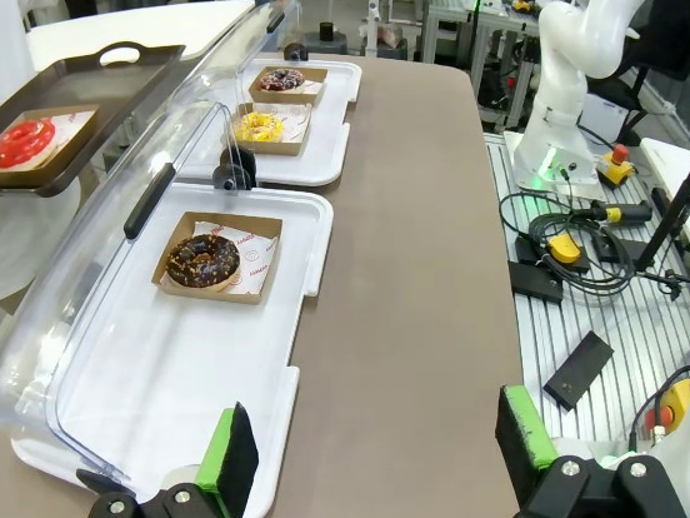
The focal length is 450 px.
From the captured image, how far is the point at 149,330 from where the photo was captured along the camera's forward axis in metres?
0.505

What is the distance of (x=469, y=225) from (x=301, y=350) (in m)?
0.317

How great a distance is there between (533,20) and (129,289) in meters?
2.280

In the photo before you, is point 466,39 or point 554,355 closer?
point 554,355

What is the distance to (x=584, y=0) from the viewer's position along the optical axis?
71.22 inches

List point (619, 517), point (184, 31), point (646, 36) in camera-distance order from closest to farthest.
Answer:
point (619, 517)
point (184, 31)
point (646, 36)

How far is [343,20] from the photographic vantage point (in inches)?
144.36

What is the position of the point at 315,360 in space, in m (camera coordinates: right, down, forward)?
(-0.033, 0.113, 0.495)

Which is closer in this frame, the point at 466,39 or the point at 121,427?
the point at 121,427

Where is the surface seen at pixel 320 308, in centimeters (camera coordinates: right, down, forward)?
(-2.9, 5.9, 54.3)

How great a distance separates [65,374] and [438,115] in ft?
2.629

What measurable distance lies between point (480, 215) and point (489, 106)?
210.8cm

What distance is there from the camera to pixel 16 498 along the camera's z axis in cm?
34.9

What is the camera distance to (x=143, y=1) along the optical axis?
2.830m

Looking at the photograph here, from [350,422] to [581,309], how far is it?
0.519 m

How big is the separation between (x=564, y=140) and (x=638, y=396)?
563 mm

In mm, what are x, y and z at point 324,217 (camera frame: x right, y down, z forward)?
(-28, -57, 617)

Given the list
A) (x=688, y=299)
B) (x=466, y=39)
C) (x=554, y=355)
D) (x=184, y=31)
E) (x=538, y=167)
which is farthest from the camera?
(x=466, y=39)

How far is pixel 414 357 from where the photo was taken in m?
0.502

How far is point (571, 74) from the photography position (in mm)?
817

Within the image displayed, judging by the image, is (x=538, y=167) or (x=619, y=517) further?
(x=538, y=167)

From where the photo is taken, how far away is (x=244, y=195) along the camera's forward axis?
643mm

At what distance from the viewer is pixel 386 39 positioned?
244.2 cm
